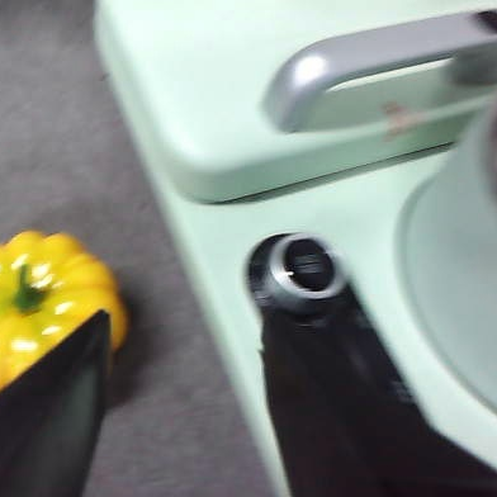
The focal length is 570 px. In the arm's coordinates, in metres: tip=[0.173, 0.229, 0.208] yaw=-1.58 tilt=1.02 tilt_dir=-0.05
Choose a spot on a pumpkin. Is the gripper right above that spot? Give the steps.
Pumpkin: pixel (32, 308)
Going straight down, the gripper lands at: (150, 487)
Offset right in the image ≈ -0.059 m
Offset up in the image ≈ 0.060 m
Image right, in the arm's axes = (cos(yaw), sin(yaw)) = (cos(-1.58), sin(-1.58)) = (-0.009, -1.000)
Image up, in the arm's axes = (-sin(yaw), cos(yaw)) = (1.000, -0.009)
Move = offset right * image right + offset up * image up = -0.059 * (-0.009, -1.000) + 0.060 * (1.000, -0.009) = (0.061, 0.058) m
Target = tip + move = (0.173, 0.229) + (0.061, 0.058) = (0.234, 0.287) m
Length of the move = sqrt(0.061^2 + 0.058^2) = 0.084 m
Lined up (within 0.02 m)? 0.084 >= 0.02, so no
